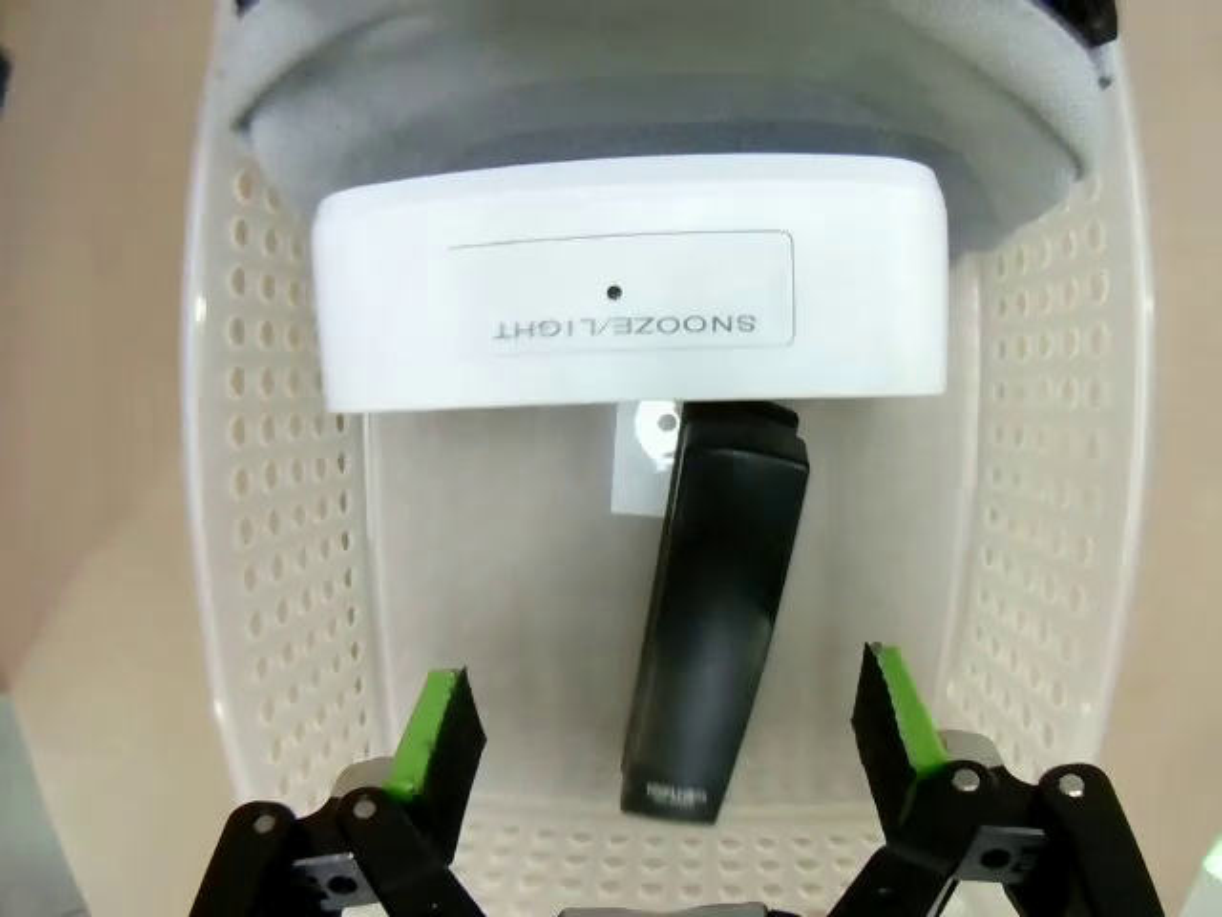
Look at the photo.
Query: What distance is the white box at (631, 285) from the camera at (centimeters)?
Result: 12.4
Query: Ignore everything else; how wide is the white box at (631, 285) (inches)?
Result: 1.8
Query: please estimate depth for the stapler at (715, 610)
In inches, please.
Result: 6.4
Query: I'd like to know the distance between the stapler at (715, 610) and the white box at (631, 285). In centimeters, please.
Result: 8.1
